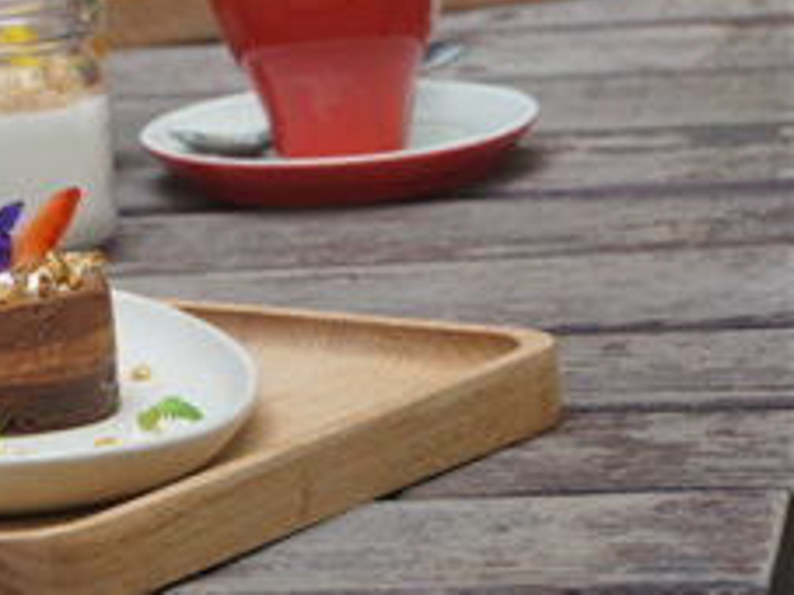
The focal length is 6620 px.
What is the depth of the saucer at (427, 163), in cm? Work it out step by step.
Edge pixels: (139, 143), (540, 110)
Actual size ≈ 12.8 cm
Size in the image = √((540 − 139)² + (143 − 110)²) = 402 px
Depth = focal length × actual size ÷ size in the image = 6620 × 12.8 ÷ 402 = 210.8 cm
